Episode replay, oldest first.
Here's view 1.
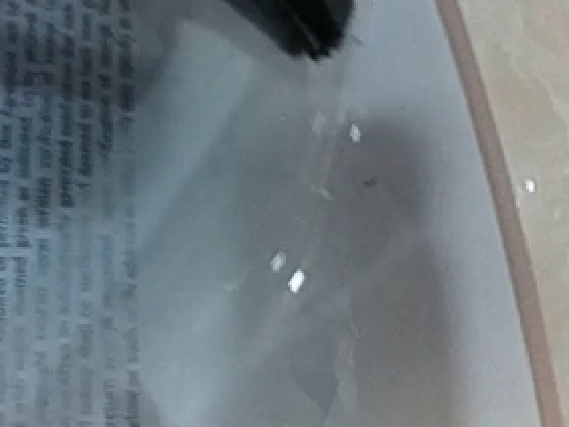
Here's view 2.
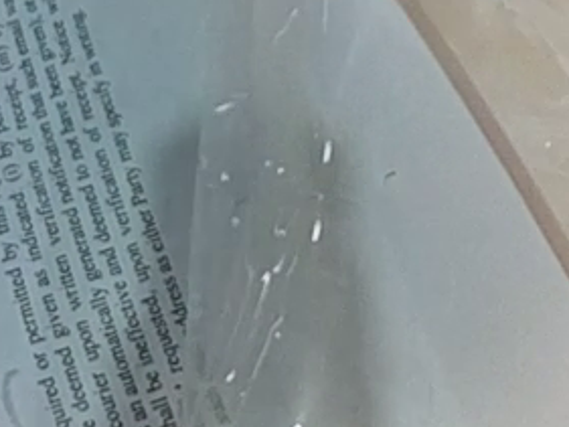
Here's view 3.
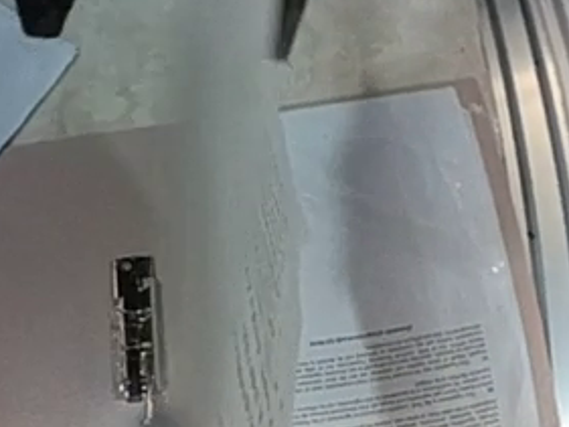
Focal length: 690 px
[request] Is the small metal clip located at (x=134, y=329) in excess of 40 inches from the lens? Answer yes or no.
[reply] no
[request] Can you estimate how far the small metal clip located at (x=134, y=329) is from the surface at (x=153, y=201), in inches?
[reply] 3.8 inches
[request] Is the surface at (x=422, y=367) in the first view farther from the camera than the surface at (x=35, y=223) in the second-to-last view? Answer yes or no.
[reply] yes
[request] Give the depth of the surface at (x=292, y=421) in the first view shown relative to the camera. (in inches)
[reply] 5.9 inches
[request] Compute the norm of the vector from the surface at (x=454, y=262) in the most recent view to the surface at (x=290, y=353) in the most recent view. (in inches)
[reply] 5.0 inches
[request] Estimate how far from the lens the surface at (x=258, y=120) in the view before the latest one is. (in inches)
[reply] 5.6 inches
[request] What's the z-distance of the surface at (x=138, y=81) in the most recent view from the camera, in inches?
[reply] 21.3 inches
